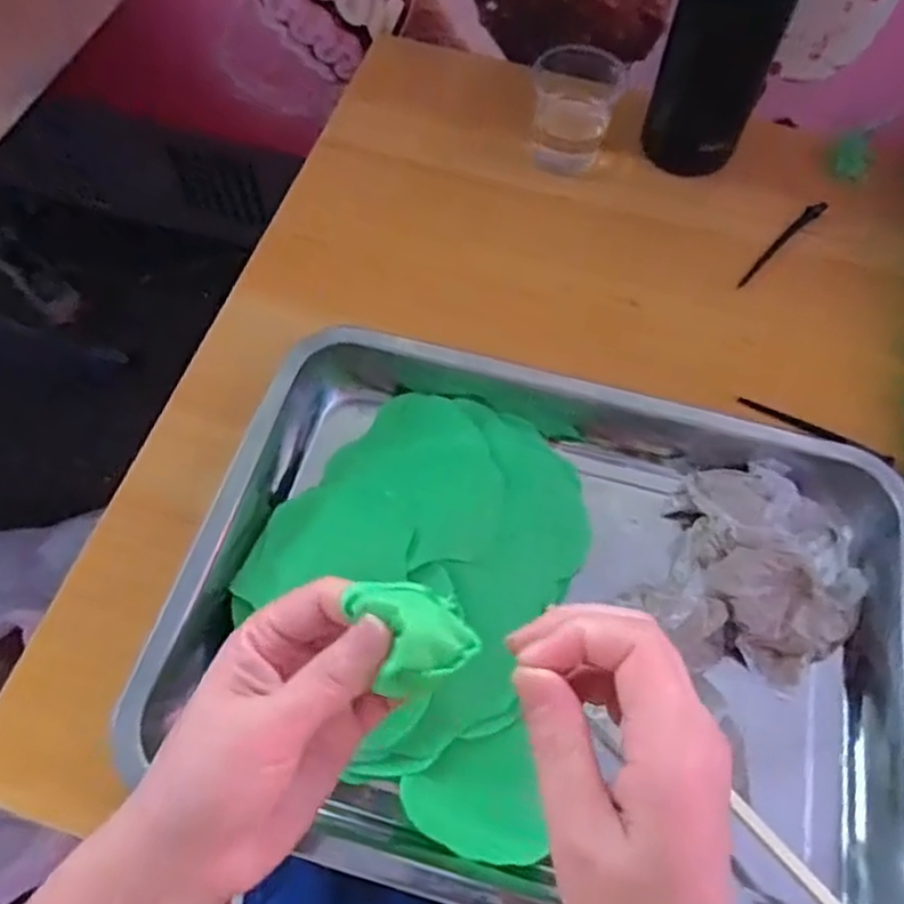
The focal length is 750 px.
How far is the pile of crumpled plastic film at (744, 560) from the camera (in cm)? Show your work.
Endpoints: (681, 479), (844, 642)
Actual size ~ 12.0 cm
Size in the image = sqrt((844 - 681)**2 + (642 - 479)**2) = 231 px
Distance from the camera = focal length * actual size / size in the image = 750 * 12.0 / 231 = 39.0 cm
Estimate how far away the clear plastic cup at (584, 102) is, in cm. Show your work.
Endpoints: (577, 44), (577, 174)
Actual size ~ 9.2 cm
Size in the image = 174 - 44 = 130 px
Distance from the camera = focal length * actual size / size in the image = 750 * 9.2 / 130 = 53.1 cm
